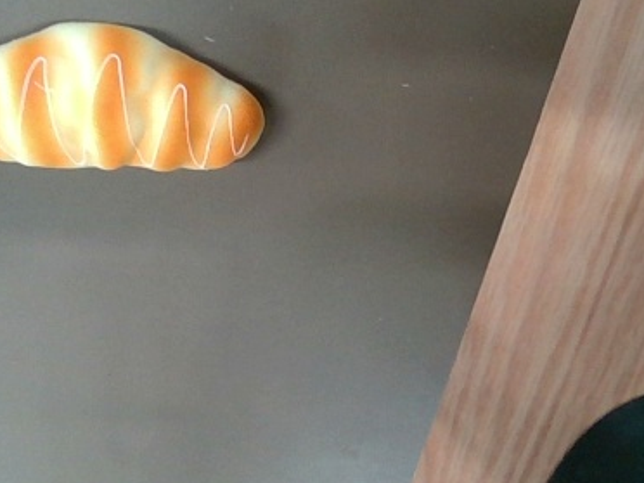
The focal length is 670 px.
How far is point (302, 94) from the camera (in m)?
0.326
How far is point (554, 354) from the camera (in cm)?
16.2
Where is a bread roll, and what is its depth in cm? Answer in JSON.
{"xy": [92, 96], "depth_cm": 26.8}
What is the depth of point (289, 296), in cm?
38.1
